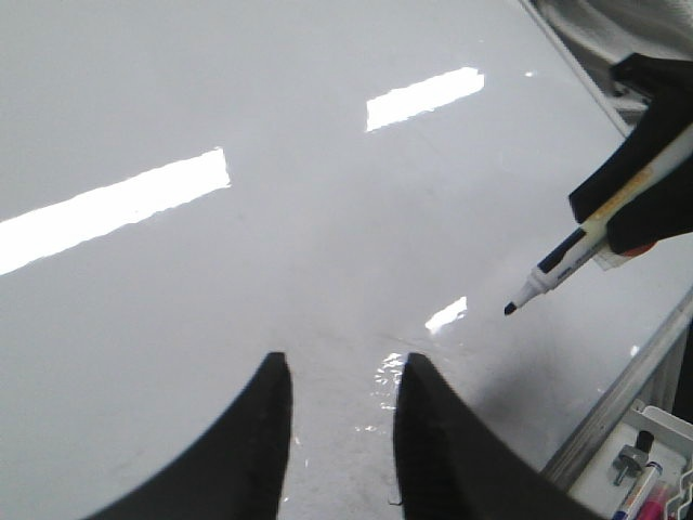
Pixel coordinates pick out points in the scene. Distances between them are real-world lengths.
Distance of the spot at x=504, y=364 relative to the spot at x=425, y=179? Answer: 15.8 cm.
What distance separates the spot at x=390, y=290 from the camera? Answer: 38.3 cm.
Relative to the camera, is the spot at x=425, y=179 nearer than the spot at x=185, y=218? Answer: No.
How big is the depth gap between the spot at x=368, y=27 and the spot at x=100, y=185? Answer: 17.0 cm.
50 cm: is the spot at x=56, y=159 farther than that from the camera? Answer: No.
